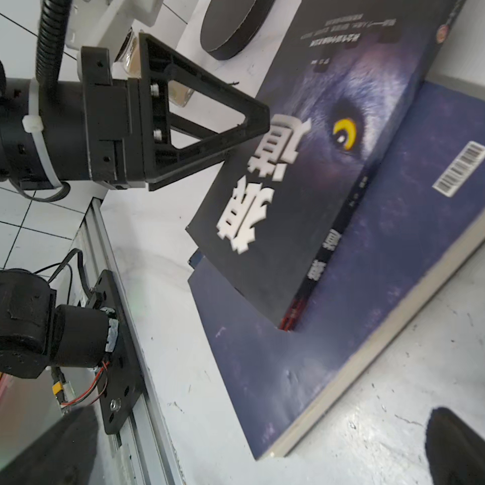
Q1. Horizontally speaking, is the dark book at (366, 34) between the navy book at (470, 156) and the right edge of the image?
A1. no

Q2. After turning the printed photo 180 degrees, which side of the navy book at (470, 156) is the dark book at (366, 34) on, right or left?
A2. right

